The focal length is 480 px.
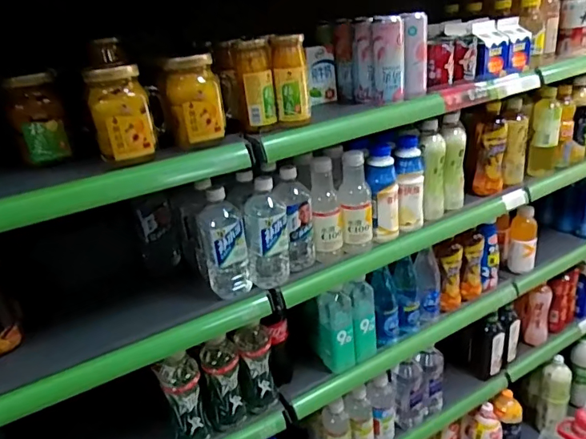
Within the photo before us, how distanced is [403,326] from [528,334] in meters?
0.563

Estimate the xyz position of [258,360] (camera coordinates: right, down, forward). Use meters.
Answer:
(-0.066, 0.264, 0.897)

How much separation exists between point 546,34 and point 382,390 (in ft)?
2.880

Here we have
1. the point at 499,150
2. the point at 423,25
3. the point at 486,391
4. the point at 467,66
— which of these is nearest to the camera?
the point at 423,25

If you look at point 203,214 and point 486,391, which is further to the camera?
point 486,391

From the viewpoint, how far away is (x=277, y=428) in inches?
36.85

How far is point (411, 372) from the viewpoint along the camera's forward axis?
1.177 m

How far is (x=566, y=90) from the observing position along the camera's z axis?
1138mm

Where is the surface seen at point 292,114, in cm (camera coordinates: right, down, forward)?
(-0.1, -16.6, 75.9)

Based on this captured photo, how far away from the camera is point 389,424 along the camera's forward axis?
1.167 m

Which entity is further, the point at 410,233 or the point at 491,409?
the point at 491,409

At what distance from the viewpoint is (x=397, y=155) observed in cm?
94.6

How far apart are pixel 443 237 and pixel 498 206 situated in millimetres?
165

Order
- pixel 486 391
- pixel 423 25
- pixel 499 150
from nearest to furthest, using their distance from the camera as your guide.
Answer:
pixel 423 25
pixel 499 150
pixel 486 391

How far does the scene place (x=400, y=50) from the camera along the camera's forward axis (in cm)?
82.9

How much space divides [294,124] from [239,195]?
163mm

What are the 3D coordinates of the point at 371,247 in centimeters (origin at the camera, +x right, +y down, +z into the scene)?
(15.8, 5.7, 95.3)

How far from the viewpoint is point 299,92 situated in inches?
29.52

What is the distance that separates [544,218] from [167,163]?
1218mm

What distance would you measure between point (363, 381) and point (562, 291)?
2.482 feet

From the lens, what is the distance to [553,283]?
1.395 m

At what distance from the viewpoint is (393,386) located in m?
1.160

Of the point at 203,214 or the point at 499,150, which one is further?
the point at 499,150
